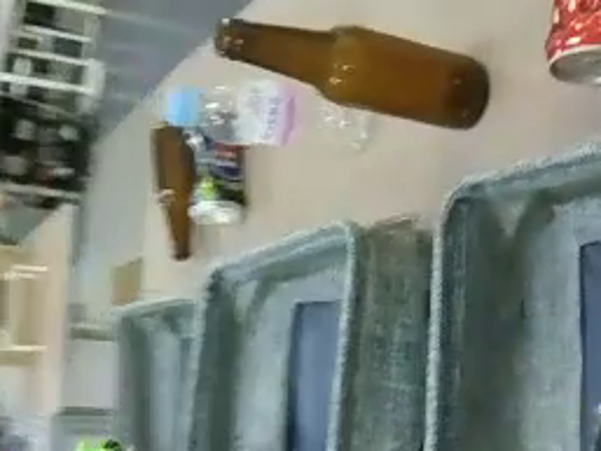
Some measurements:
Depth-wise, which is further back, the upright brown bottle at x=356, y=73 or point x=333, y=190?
I'd go with point x=333, y=190.

